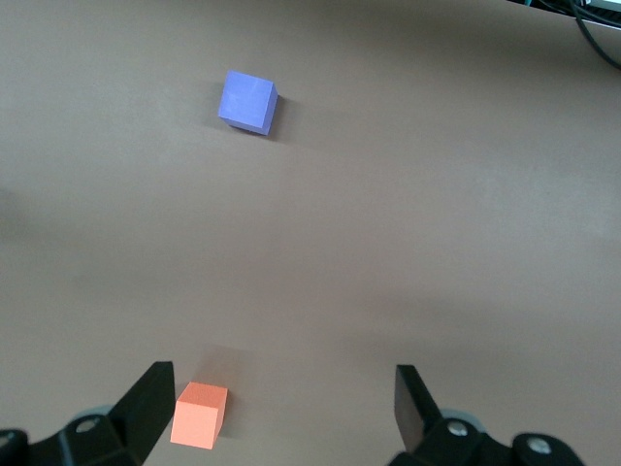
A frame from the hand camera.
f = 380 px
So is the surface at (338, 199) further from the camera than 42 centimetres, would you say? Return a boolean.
True
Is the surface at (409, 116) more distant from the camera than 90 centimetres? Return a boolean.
False
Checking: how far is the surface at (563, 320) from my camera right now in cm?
57 centimetres.
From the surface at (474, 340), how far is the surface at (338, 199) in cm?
30 centimetres.
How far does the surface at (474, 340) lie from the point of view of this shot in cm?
57 centimetres.
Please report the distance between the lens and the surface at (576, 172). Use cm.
54 centimetres.
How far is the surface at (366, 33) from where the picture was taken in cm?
52 centimetres.
